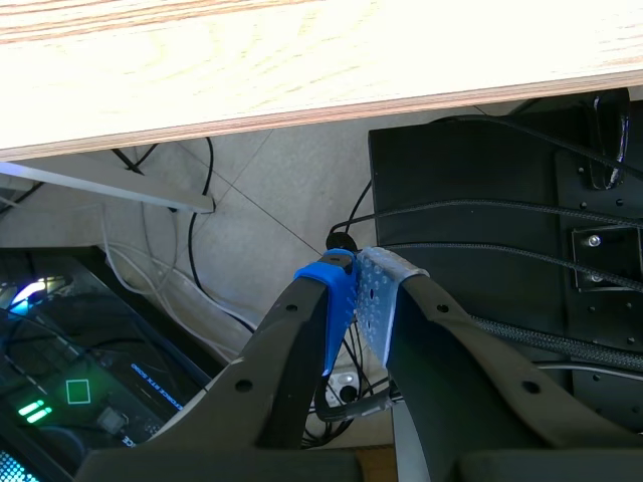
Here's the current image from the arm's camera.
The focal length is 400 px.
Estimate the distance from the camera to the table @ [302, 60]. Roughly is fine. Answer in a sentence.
That's 0.13 m.

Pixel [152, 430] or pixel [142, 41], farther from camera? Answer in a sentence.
It's pixel [152, 430].

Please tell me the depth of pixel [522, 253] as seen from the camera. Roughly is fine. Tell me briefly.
0.35 m.

